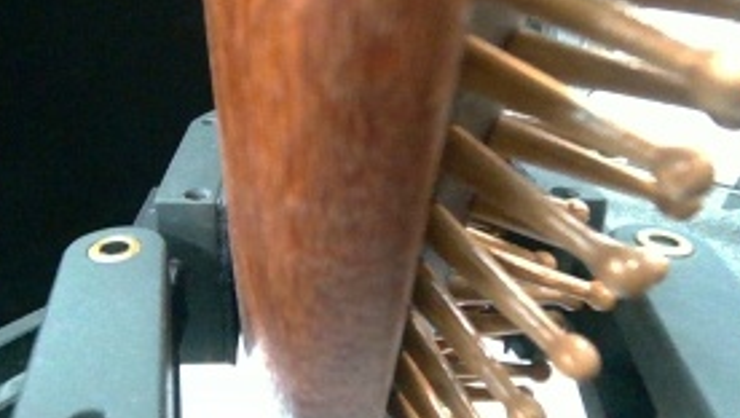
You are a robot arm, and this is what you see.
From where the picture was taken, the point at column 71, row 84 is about 107.2 cm away.
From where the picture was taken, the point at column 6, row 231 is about 110.6 cm away.
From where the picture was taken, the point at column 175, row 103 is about 124.2 cm away.
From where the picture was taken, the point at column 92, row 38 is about 106.5 cm away.
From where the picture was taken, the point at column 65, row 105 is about 108.0 cm away.
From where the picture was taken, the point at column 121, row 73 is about 113.3 cm away.
